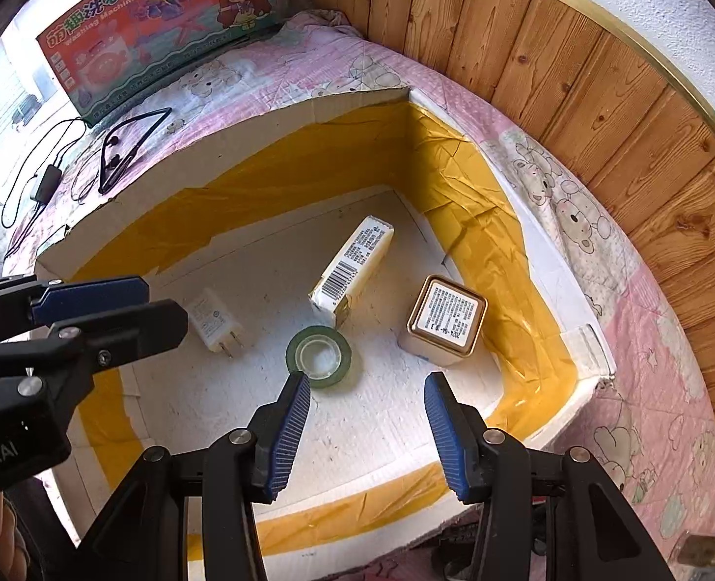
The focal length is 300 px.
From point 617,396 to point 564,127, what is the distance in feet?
1.080

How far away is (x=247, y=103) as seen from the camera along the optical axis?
33.6 cm

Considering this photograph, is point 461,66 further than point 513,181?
Yes

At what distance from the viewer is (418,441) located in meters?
0.204

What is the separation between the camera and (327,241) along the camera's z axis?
0.260m

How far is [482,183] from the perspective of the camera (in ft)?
0.529

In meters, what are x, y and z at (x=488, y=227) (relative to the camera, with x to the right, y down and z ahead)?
(0.083, -0.040, 0.176)

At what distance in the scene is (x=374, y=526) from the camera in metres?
0.108

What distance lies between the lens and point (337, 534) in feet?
0.371

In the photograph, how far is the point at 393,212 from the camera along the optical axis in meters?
0.270

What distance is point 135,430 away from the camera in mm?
178

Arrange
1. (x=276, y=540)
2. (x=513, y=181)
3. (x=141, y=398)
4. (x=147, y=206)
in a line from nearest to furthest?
1. (x=276, y=540)
2. (x=147, y=206)
3. (x=141, y=398)
4. (x=513, y=181)

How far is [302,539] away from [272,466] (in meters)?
0.096

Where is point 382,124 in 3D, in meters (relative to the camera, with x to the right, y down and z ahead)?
(0.017, -0.123, 0.199)

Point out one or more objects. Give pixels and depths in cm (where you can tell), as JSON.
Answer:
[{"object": "colourful toy box", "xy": [146, 32]}, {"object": "wood-panelled wall", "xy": [612, 105]}, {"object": "green tape roll", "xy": [318, 356], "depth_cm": 22.3}, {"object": "cream carton", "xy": [354, 267], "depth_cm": 19.4}, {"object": "white charger plug", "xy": [214, 320], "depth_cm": 21.2}, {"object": "open white box", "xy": [249, 130], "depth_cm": 16.3}]

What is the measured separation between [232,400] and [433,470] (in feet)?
0.514

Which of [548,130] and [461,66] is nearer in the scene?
[548,130]

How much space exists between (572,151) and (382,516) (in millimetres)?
439
